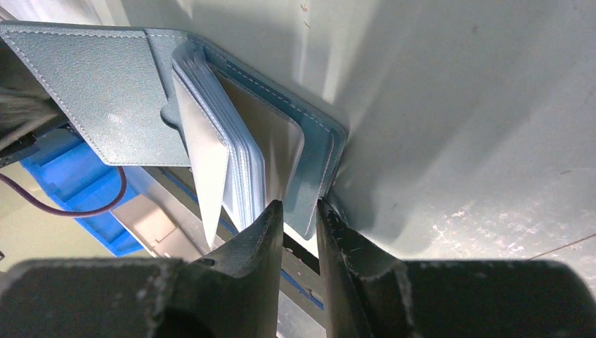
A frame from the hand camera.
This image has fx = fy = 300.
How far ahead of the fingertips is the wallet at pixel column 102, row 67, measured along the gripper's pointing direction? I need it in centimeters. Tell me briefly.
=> Around 3.8 centimetres to go.
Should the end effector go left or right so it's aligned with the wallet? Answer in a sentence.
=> Pretty sure it's left.
